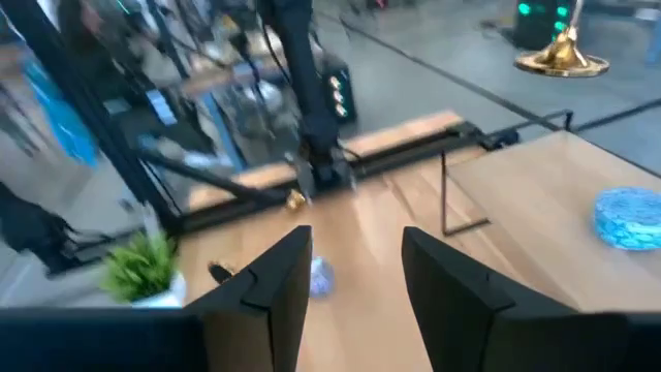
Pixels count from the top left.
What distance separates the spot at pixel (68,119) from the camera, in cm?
200 centimetres
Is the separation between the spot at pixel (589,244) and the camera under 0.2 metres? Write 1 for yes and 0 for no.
0
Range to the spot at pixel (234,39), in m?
2.01 metres
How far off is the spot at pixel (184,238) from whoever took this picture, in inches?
29 inches
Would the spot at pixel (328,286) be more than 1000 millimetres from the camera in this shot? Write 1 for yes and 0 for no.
0
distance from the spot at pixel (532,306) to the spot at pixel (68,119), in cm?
255 centimetres
